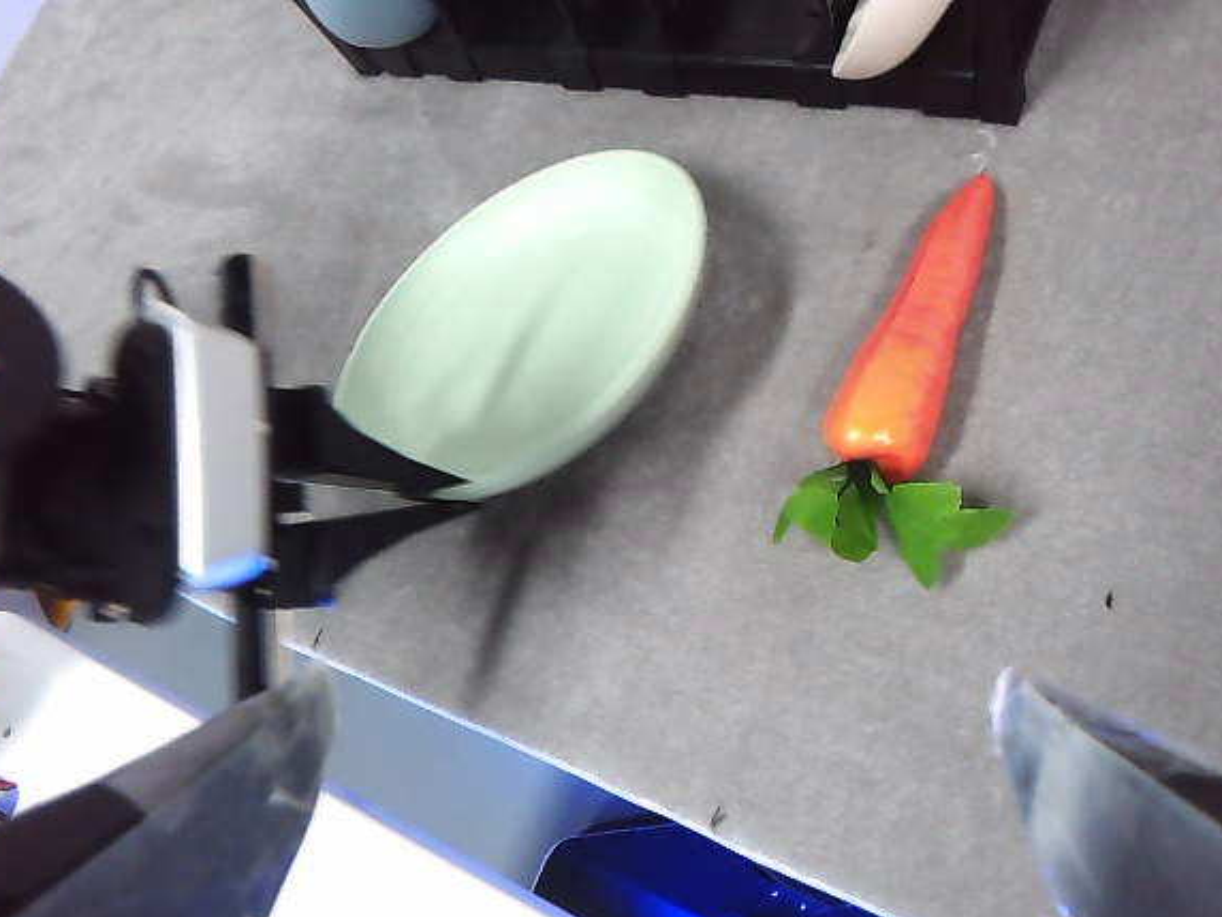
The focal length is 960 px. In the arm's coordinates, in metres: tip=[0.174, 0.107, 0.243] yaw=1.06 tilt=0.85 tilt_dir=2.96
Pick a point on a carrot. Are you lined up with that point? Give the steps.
Carrot: pixel (881, 422)
Going straight down, the gripper lands at: (899, 845)
Error right in the image ≈ 0.012 m
Error up in the image ≈ 0.144 m
Image right, in the arm's axes = (cos(yaw), sin(yaw)) = (cos(1.06), sin(1.06)) = (0.489, 0.872)
Image up, in the arm's axes = (-sin(yaw), cos(yaw)) = (-0.872, 0.489)
Move = error right × image right + error up × image up = 0.012 × (0.489, 0.872) + 0.144 × (-0.872, 0.489) = (-0.120, 0.081) m
Goal = tip + move = (0.174, 0.107) + (-0.120, 0.081) = (0.054, 0.188) m
Length of the move = √((-0.120)² + 0.081²) = 0.145 m
Lined up (within 0.02 m)? 0.145 ≥ 0.02, so no
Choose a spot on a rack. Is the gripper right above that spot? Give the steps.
Rack: pixel (663, 48)
Going straight down, the gripper lands at: (899, 845)
Error right in the image ≈ -0.076 m
Error up in the image ≈ 0.364 m
Image right, in the arm's axes = (cos(yaw), sin(yaw)) = (cos(1.06), sin(1.06)) = (0.489, 0.872)
Image up, in the arm's axes = (-sin(yaw), cos(yaw)) = (-0.872, 0.489)
Move = error right × image right + error up × image up = -0.076 × (0.489, 0.872) + 0.364 × (-0.872, 0.489) = (-0.355, 0.112) m
Goal = tip + move = (0.174, 0.107) + (-0.355, 0.112) = (-0.181, 0.219) m
Length of the move = √((-0.355)² + 0.112²) = 0.372 m
Lined up (within 0.02 m)? 0.372 ≥ 0.02, so no
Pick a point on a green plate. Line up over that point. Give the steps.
Green plate: pixel (535, 321)
Going straight down, the gripper lands at: (899, 845)
Error right in the image ≈ -0.156 m
Error up in the image ≈ 0.251 m
Image right, in the arm's axes = (cos(yaw), sin(yaw)) = (cos(1.06), sin(1.06)) = (0.489, 0.872)
Image up, in the arm's axes = (-sin(yaw), cos(yaw)) = (-0.872, 0.489)
Move = error right × image right + error up × image up = -0.156 × (0.489, 0.872) + 0.251 × (-0.872, 0.489) = (-0.295, -0.013) m
Goal = tip + move = (0.174, 0.107) + (-0.295, -0.013) = (-0.121, 0.094) m
Length of the move = √((-0.295)² + (-0.013)²) = 0.295 m
Lined up before the move (within 0.02 m)? 0.295 ≥ 0.02, so no
